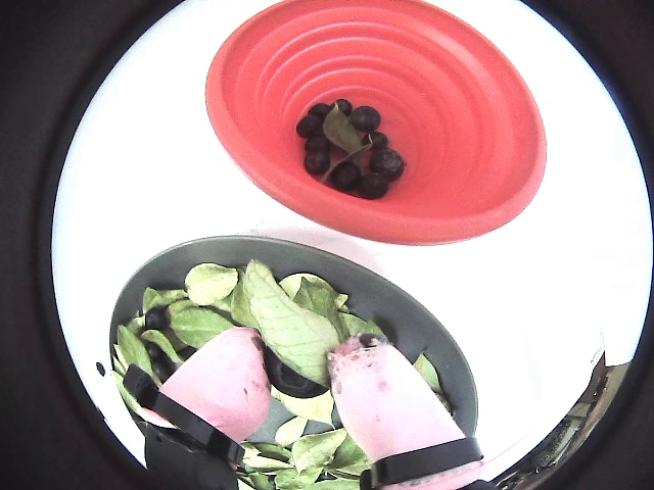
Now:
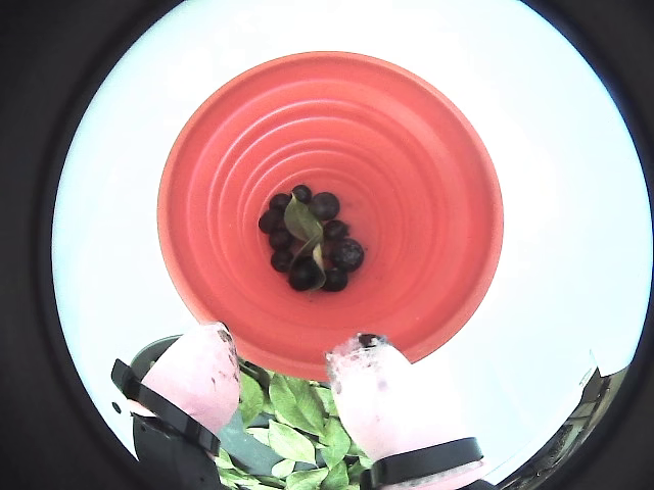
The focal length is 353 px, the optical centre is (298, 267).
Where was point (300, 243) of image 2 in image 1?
[338, 149]
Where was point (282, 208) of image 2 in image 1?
[322, 116]
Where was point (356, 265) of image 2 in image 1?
[396, 174]
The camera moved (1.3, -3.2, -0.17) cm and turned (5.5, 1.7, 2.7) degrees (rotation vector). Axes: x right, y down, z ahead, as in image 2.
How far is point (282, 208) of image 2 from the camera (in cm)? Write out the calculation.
Match in image 1: (322, 116)
Lens distortion: small
Without the rotation = (322, 116) rotated by (-5.5, -1.7, -2.7) degrees = (305, 154)
Shift in y = 154 - 208 = -54 px
Pixels from centre = 154 - 267 = -113 px
Depth = (focal length * move down - pixels from centre * move ahead) / shift = (353 * (-3.2) - (-113) * (-0.17)) / (-54) = (-1129.6 - 19.21) / (-54) = -1148.81 / (-54) = 21.3 cm
